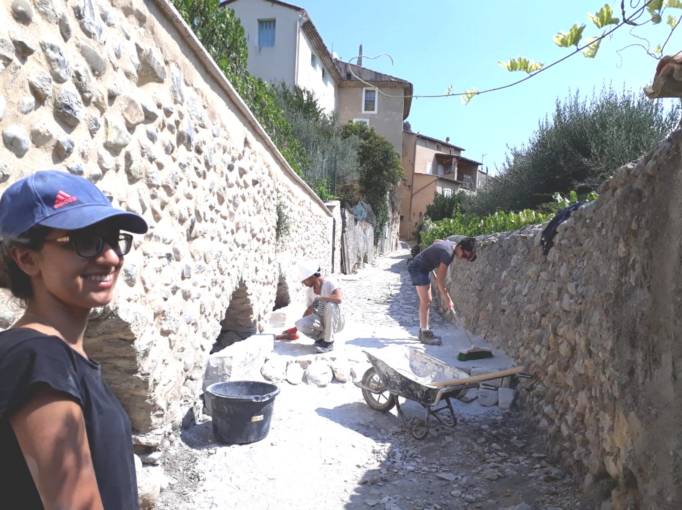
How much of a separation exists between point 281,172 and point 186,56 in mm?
3681

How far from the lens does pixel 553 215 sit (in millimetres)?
5965

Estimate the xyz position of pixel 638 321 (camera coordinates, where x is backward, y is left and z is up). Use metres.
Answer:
(-2.73, -1.64, -0.36)

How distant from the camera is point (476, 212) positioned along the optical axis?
1449 cm

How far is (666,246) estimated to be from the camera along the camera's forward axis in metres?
2.49

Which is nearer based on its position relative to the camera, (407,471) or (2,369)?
(2,369)

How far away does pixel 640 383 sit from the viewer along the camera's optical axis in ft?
8.73

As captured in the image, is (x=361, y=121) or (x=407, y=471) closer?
(x=407, y=471)

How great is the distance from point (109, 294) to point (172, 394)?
8.99 ft

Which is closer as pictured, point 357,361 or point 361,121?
point 357,361

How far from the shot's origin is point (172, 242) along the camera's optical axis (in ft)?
12.0

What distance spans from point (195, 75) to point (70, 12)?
5.86 feet

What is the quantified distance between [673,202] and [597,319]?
1.14m

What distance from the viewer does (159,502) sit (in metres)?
3.24

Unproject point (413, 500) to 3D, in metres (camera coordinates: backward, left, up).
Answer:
(-3.54, -0.51, -1.74)

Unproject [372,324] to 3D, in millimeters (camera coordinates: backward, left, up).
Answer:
(-8570, -546, -1198)

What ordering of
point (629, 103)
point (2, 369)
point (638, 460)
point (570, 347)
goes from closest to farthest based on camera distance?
point (2, 369), point (638, 460), point (570, 347), point (629, 103)

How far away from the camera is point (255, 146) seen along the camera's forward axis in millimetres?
5977

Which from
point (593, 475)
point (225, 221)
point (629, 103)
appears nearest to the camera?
point (593, 475)

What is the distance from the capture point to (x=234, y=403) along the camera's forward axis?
3980 millimetres

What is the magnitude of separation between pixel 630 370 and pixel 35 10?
3442 millimetres

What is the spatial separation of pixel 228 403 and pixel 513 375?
9.42 ft

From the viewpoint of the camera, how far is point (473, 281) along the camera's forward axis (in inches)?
311
